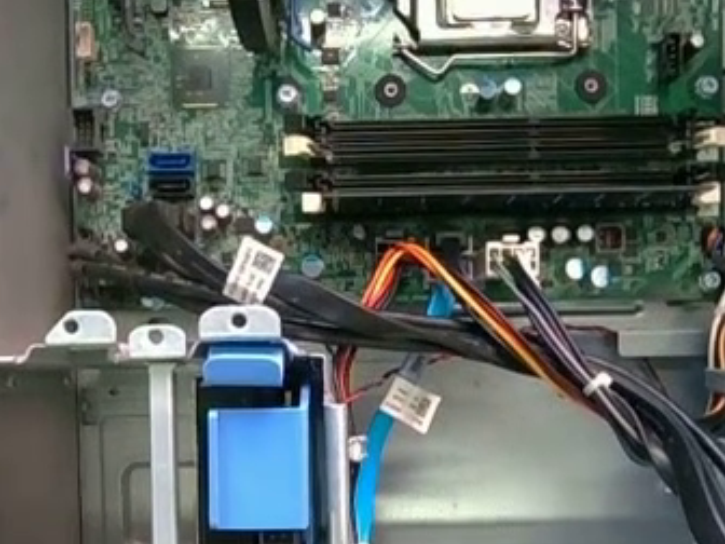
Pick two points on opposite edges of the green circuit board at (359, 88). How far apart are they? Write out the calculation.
Real span ≈ 24.3 cm
Endpoints: (72, 88), (723, 88)
Span in pixels = 723 - 72 = 651 px
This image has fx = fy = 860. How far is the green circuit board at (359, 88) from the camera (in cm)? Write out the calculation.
Depth = focal length * real span / span in pixels = 860 * 24.3 / 651 = 32.1 cm
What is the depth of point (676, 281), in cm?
32.0
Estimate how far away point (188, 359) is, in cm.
18.6
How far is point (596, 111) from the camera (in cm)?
31.6
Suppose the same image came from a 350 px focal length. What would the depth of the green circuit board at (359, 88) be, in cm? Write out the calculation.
Depth = focal length * real span / span in pixels = 350 * 24.3 / 651 = 13.1 cm
